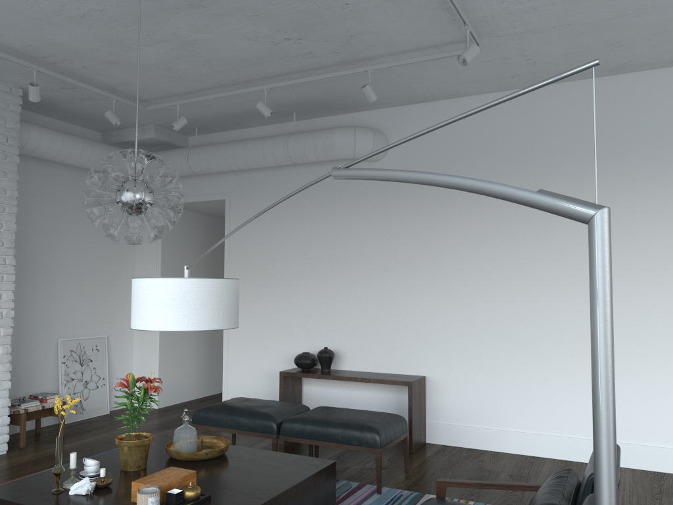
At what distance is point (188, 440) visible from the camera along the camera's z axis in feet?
11.4

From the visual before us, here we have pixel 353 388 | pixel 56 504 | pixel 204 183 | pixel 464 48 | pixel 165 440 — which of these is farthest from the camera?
pixel 204 183

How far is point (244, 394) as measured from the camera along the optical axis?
20.9ft

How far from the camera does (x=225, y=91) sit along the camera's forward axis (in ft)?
17.5

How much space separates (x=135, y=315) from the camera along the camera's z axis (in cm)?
227

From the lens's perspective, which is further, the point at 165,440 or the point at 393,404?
the point at 393,404

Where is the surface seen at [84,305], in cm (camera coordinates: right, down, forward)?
(-281, 59, 650)

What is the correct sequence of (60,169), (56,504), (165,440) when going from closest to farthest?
(56,504) → (165,440) → (60,169)

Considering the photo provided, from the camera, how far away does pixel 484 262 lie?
17.4ft

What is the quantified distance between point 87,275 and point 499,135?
4.64 meters

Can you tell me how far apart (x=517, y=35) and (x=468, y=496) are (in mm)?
3246

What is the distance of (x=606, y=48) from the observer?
14.3 feet

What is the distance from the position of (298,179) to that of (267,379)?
85.0 inches

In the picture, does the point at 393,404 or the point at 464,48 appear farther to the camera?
the point at 393,404

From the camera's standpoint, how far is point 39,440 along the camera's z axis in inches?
215

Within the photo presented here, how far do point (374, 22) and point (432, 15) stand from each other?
389mm

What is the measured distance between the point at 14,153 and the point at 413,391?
162 inches

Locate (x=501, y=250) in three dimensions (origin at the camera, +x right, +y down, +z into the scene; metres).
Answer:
(1.48, -0.02, 5.22)

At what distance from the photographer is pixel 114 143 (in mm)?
6715

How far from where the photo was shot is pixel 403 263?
5634 mm

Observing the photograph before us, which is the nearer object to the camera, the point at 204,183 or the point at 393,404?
the point at 393,404

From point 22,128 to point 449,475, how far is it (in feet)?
15.7

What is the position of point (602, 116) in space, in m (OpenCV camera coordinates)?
(2.24, -1.15, 4.92)
